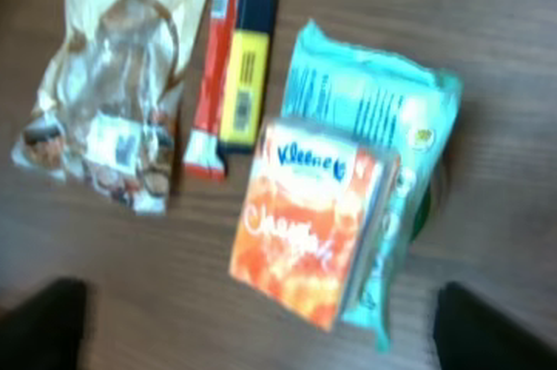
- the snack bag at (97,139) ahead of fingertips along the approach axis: 0.268 m
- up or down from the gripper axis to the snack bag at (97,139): Down
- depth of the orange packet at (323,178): 0.191 m
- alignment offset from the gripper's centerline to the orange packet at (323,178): 0.023 m right / 0.028 m down
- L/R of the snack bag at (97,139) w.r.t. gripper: Left
